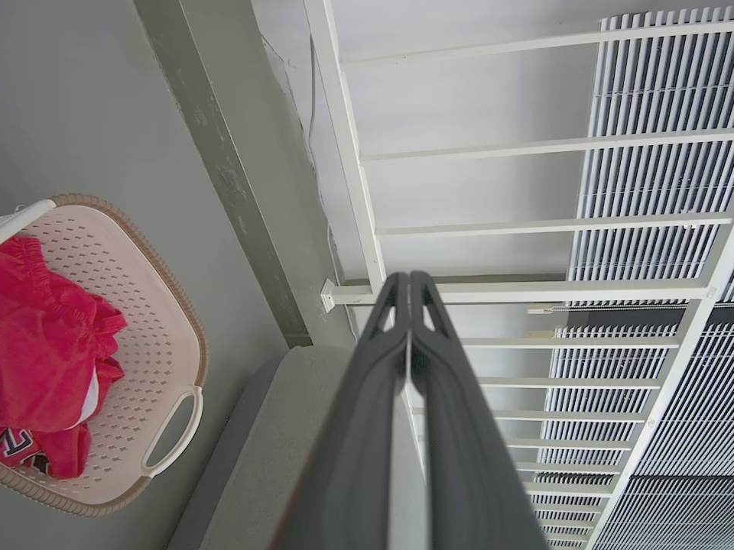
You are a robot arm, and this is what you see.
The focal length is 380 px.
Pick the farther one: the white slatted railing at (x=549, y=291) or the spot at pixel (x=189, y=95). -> The white slatted railing at (x=549, y=291).
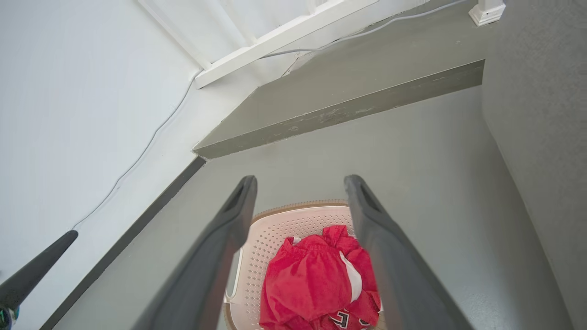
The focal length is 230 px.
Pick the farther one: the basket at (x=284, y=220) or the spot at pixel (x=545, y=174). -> The basket at (x=284, y=220).
